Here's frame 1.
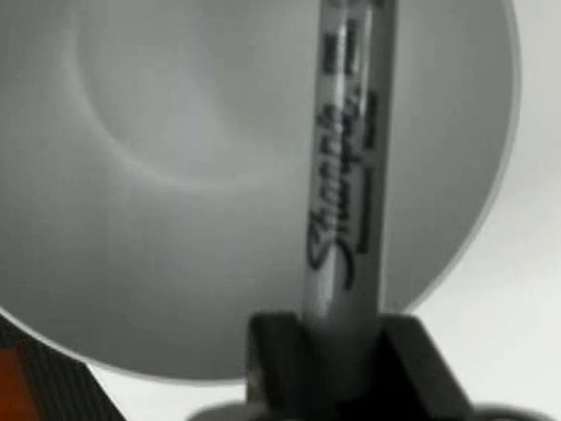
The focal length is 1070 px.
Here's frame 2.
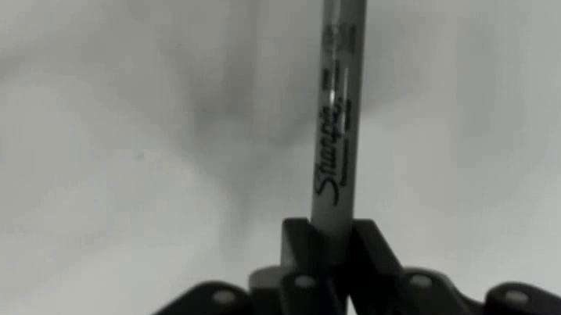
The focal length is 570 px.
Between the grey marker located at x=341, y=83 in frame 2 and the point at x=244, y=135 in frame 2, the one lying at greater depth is the point at x=244, y=135 in frame 2.
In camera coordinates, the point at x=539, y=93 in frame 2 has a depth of 0.235 metres.
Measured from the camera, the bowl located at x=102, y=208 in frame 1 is 0.346 metres away.
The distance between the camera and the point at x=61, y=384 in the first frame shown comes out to 1.248 metres.
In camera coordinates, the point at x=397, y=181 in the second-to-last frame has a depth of 0.336 metres.
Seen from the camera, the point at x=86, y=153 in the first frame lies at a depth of 0.350 metres.
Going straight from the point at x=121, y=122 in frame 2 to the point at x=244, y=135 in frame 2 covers 0.050 metres.
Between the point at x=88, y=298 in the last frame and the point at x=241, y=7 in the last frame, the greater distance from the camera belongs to the point at x=88, y=298 in the last frame.
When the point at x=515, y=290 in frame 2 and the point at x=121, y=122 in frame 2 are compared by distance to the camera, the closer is the point at x=515, y=290 in frame 2.
